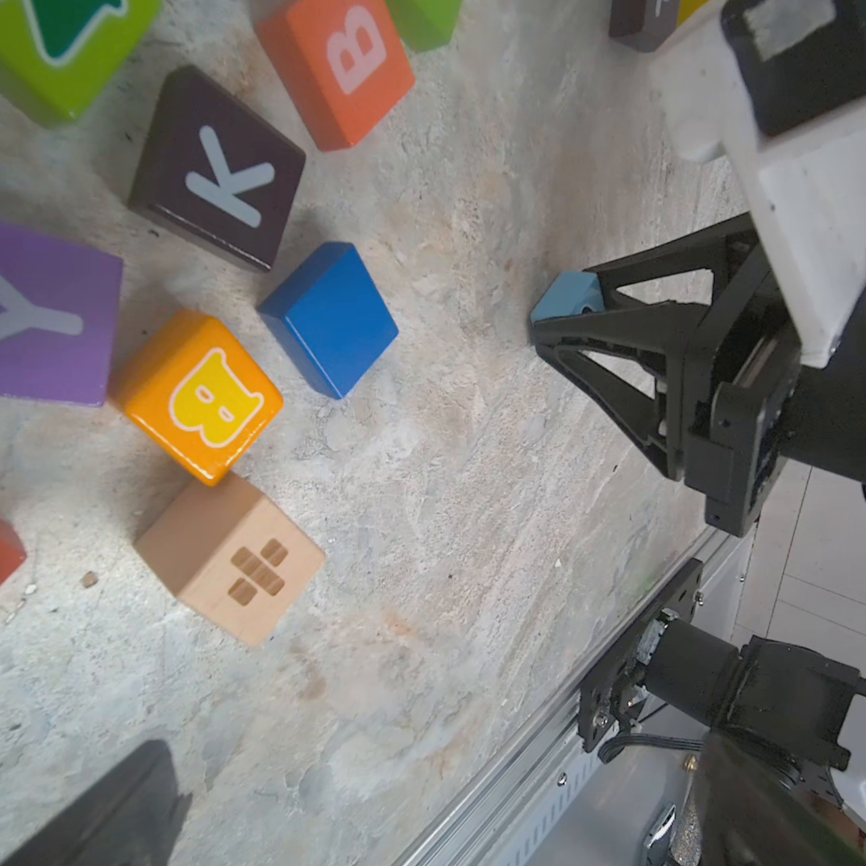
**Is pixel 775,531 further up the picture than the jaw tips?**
yes

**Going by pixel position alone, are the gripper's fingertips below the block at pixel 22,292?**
yes

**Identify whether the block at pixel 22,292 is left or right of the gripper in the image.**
left

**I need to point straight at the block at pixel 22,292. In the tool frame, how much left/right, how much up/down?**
left by 76 mm, up by 68 mm

